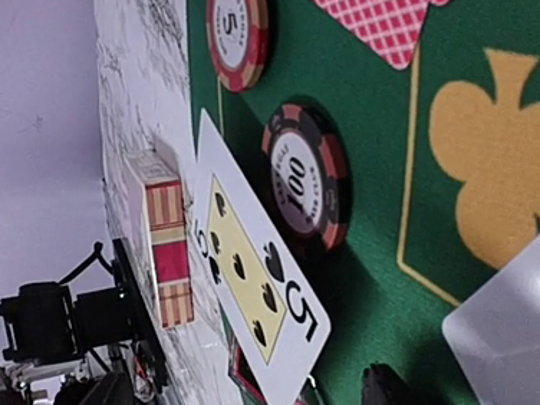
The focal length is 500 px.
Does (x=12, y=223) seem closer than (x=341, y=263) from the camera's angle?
No

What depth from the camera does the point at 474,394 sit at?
0.266 ft

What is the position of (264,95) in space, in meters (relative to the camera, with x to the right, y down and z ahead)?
(-0.001, -0.030, 0.138)

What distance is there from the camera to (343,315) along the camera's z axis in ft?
0.396

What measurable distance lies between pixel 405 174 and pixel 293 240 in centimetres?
4.7

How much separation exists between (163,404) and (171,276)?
1.036ft

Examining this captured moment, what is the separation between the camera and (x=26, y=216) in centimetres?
65.1

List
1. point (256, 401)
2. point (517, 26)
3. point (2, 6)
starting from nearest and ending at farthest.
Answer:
1. point (517, 26)
2. point (256, 401)
3. point (2, 6)

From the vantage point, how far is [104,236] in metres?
0.729

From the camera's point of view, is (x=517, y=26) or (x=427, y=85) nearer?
(x=517, y=26)

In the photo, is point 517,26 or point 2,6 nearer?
point 517,26

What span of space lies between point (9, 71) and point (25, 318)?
302mm

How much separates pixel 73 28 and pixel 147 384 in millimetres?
425

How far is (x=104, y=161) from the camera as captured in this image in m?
0.616

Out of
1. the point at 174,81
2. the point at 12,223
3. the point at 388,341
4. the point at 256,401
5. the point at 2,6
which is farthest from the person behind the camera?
the point at 12,223

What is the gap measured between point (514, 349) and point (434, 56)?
0.050 metres

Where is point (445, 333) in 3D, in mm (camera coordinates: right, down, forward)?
(33, 25, 86)

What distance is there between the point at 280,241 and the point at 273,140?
0.028 metres

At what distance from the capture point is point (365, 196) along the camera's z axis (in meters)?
0.103

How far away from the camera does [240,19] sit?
129 millimetres

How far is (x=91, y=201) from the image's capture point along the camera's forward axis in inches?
27.11

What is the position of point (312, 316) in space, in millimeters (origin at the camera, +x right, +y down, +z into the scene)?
(10, 26, 113)

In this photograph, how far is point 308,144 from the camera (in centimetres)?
11.5
